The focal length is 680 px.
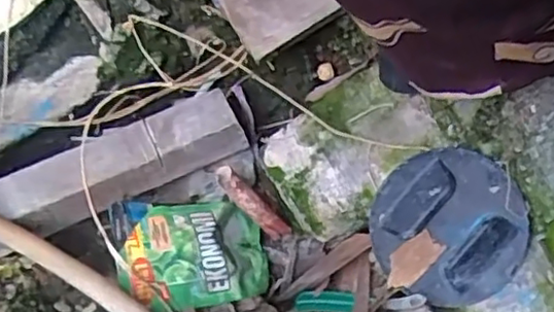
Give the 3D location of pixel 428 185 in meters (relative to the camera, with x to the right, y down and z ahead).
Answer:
(0.138, 0.027, 0.603)

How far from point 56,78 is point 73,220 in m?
0.133

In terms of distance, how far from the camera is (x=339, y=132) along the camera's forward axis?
617mm

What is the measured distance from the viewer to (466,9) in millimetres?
338

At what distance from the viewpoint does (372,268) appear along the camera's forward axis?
716 mm

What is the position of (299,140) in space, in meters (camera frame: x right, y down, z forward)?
(0.021, -0.014, 0.623)

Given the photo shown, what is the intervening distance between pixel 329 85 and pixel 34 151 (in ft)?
0.947

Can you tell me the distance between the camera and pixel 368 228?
0.636 m

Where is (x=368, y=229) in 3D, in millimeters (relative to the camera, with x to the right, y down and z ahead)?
(88, 70, 645)

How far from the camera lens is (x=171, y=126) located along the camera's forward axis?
0.633 m

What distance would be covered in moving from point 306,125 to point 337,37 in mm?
88

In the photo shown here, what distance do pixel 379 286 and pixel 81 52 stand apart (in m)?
0.383

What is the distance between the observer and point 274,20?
574mm

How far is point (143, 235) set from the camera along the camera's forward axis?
0.612 m

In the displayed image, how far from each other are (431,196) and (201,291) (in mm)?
225

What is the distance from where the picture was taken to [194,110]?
0.643 metres

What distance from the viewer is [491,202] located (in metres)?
0.599

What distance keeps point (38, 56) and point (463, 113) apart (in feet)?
1.292
